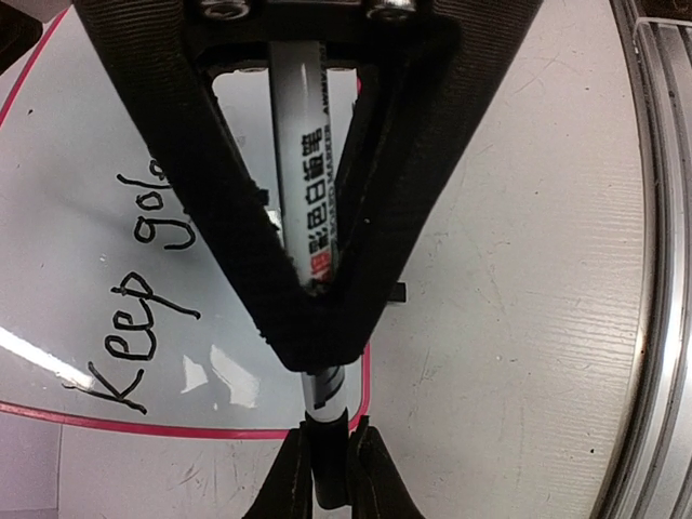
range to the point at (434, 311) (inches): 10.0
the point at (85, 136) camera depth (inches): 7.6
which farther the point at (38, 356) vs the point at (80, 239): point at (80, 239)
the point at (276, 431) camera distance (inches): 7.7
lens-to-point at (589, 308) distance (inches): 7.9
